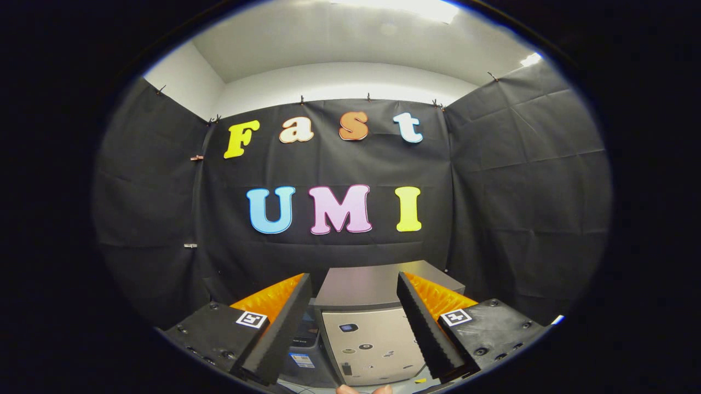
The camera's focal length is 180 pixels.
Q: How far from the camera would you say the point at [212, 145] is?
A: 103 centimeters
Q: I want to know how far the point at [213, 224] is from the camera.
A: 97 centimeters
Q: Less than 50 centimeters from the camera: is that where the point at [266, 187] is? True or false?
A: false
Q: Quick one: depth of the point at [252, 91]?
A: 115 centimeters
